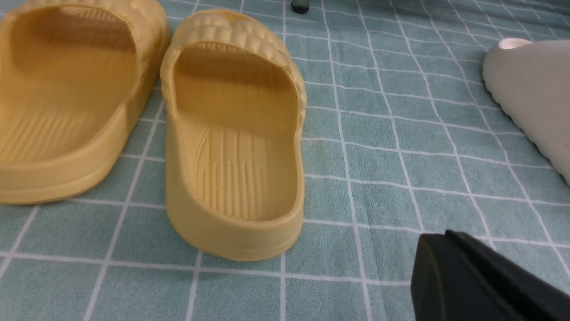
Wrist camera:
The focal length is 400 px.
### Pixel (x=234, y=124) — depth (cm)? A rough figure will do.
29

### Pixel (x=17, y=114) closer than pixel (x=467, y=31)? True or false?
True.

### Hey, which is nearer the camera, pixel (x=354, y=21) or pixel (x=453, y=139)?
pixel (x=453, y=139)

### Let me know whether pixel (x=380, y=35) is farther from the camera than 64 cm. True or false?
False.

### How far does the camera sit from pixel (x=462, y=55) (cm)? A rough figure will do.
46

